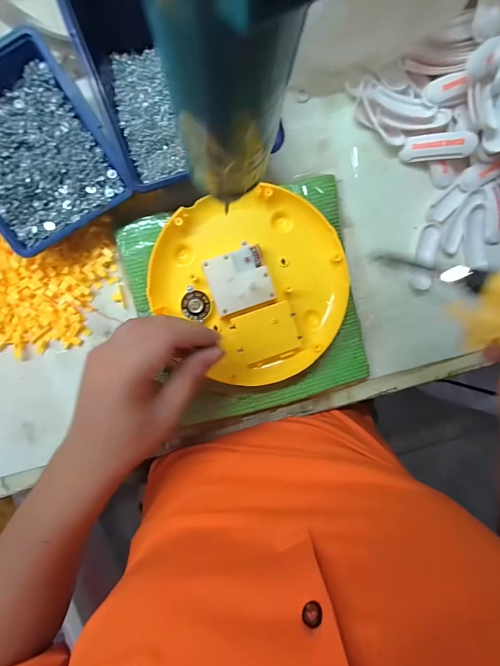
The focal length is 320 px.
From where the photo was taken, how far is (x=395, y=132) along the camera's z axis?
0.33m

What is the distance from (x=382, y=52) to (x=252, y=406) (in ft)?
1.22

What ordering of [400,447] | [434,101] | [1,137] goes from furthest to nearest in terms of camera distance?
1. [400,447]
2. [434,101]
3. [1,137]

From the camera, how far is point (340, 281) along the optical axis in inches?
12.09

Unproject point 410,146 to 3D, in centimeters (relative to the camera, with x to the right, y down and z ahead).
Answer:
(16.5, -19.2, 32.6)

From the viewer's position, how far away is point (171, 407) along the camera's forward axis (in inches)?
8.91

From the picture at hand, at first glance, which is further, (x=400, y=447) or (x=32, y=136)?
(x=400, y=447)

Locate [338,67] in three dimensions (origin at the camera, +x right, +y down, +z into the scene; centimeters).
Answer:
(8.6, -25.9, 31.0)

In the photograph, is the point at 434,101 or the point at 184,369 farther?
the point at 434,101

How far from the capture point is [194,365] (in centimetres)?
23.3

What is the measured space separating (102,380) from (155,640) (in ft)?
0.49

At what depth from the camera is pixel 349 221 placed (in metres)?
0.34

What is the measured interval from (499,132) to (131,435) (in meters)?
0.42

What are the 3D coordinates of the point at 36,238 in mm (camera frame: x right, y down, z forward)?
(-191, -85, 284)

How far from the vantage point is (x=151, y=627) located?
0.18 meters

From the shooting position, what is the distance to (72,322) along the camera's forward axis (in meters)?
0.32

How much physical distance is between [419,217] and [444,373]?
0.585ft

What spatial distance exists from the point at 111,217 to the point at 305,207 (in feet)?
0.63

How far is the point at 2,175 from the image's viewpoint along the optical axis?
0.27m

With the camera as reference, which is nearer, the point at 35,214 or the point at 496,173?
the point at 35,214

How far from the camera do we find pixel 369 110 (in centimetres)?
31.6

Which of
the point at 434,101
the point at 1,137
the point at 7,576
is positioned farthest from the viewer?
the point at 434,101

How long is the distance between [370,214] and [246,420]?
26.4 cm
